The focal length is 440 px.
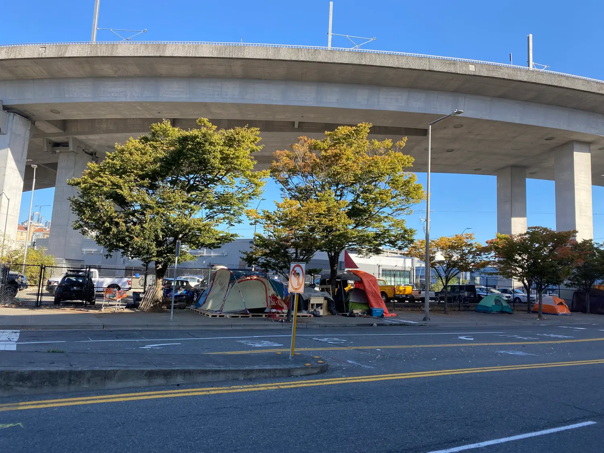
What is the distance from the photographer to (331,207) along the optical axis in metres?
20.0

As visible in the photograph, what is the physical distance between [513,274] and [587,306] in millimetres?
8784

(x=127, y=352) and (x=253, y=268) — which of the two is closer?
(x=127, y=352)

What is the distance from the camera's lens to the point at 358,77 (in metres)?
28.5

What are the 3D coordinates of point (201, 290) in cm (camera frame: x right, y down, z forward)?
(-553, 351, 2423)

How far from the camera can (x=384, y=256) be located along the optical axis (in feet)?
208

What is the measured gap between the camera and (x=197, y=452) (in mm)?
4383

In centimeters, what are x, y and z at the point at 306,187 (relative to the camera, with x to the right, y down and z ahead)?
(21, -200, 2234)

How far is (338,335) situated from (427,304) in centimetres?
873

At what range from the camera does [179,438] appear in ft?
15.5

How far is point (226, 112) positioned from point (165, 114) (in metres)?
4.37

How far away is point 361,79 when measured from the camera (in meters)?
28.7

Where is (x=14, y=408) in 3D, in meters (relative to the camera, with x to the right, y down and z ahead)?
(-3.59, 2.27, 5.52)

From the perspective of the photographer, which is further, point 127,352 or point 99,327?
point 99,327

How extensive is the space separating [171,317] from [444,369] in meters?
10.5

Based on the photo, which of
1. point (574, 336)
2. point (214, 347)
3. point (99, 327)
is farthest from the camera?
point (574, 336)

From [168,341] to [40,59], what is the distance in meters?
23.7

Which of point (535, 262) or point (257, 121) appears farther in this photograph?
point (257, 121)

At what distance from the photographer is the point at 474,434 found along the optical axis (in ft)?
17.3

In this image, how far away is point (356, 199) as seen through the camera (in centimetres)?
2219

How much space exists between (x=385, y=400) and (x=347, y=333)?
29.8 ft

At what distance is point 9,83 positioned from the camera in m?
29.2

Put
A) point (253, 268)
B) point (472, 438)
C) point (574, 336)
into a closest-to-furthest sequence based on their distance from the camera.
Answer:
point (472, 438) → point (574, 336) → point (253, 268)
